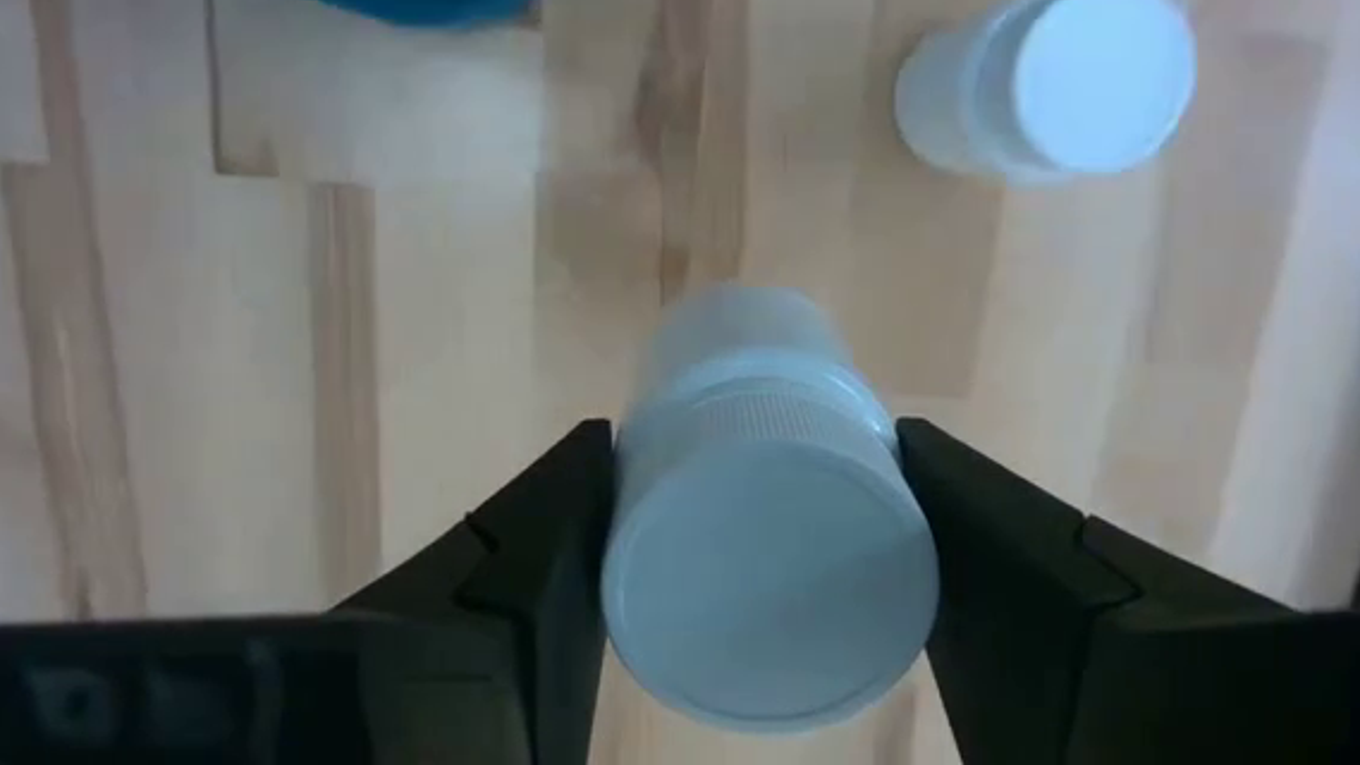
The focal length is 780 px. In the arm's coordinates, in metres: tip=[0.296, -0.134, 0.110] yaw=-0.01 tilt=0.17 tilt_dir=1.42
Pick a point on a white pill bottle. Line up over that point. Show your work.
White pill bottle: pixel (770, 551)
Where the gripper would land: (768, 464)
Gap right in the image ≈ -0.003 m
Gap up in the image ≈ 0.003 m
Image right, in the arm's axes = (cos(yaw), sin(yaw)) = (cos(-0.01), sin(-0.01)) = (1.000, -0.010)
Image up, in the arm's axes = (-sin(yaw), cos(yaw)) = (0.010, 1.000)
Move = gap right × image right + gap up × image up = -0.003 × (1.000, -0.010) + 0.003 × (0.010, 1.000) = (-0.003, 0.003) m
New position = tip + move = (0.296, -0.134) + (-0.003, 0.003) = (0.293, -0.131) m
Length of the move = √((-0.003)² + 0.003²) = 0.004 m
Already lined up (within 0.02 m)? 0.004 < 0.02, so yes
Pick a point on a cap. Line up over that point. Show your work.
Cap: pixel (641, 505)
Where the gripper would land: (768, 464)
Gap right in the image ≈ -0.016 m
Gap up in the image ≈ 0.008 m, after correcting for the viewing angle (in raw pixels, the point is below the landing spot)
Image right, in the arm's axes = (cos(yaw), sin(yaw)) = (cos(-0.01), sin(-0.01)) = (1.000, -0.010)
Image up, in the arm's axes = (-sin(yaw), cos(yaw)) = (0.010, 1.000)
Move = gap right × image right + gap up × image up = -0.016 × (1.000, -0.010) + 0.008 × (0.010, 1.000) = (-0.016, 0.008) m
New position = tip + move = (0.296, -0.134) + (-0.016, 0.008) = (0.280, -0.126) m
Length of the move = √((-0.016)² + 0.008²) = 0.018 m
Already lined up (within 0.02 m)? 0.018 < 0.02, so yes
